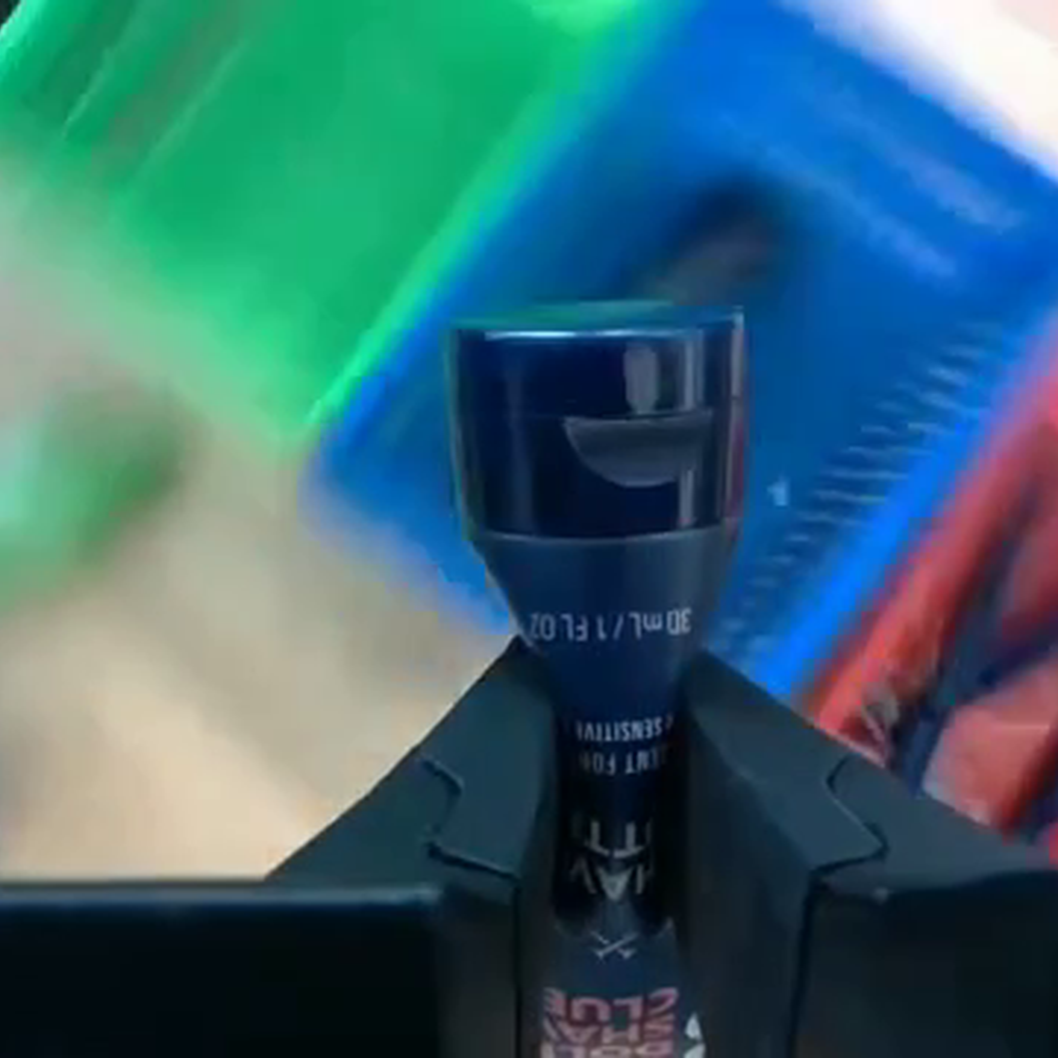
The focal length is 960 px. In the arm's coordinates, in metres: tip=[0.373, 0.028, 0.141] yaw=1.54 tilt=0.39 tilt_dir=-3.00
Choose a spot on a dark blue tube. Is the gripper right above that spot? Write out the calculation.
Dark blue tube: pixel (601, 386)
Where the gripper would land: (622, 692)
Error right in the image ~ -0.002 m
Error up in the image ~ 0.029 m
Image right, in the arm's axes = (cos(yaw), sin(yaw)) = (cos(1.54), sin(1.54)) = (0.031, 1.000)
Image up, in the arm's axes = (-sin(yaw), cos(yaw)) = (-1.000, 0.031)
Move = error right * image right + error up * image up = -0.002 * (0.031, 1.000) + 0.029 * (-1.000, 0.031) = (-0.029, -0.001) m
New position = tip + move = (0.373, 0.028) + (-0.029, -0.001) = (0.344, 0.027) m
Distance to move = sqrt((-0.029)**2 + (-0.001)**2) = 0.029 m
Lined up (within 0.02 m)? 0.029 >= 0.02, so no
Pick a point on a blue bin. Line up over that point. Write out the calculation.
Blue bin: pixel (938, 251)
Where the gripper would land: (622, 692)
Error right in the image ~ 0.081 m
Error up in the image ~ 0.091 m
Image right, in the arm's axes = (cos(yaw), sin(yaw)) = (cos(1.54), sin(1.54)) = (0.031, 1.000)
Image up, in the arm's axes = (-sin(yaw), cos(yaw)) = (-1.000, 0.031)
Move = error right * image right + error up * image up = 0.081 * (0.031, 1.000) + 0.091 * (-1.000, 0.031) = (-0.088, 0.084) m
New position = tip + move = (0.373, 0.028) + (-0.088, 0.084) = (0.285, 0.112) m
Distance to move = sqrt((-0.088)**2 + 0.084**2) = 0.122 m
Lined up before the move (within 0.02 m)? 0.122 >= 0.02, so no
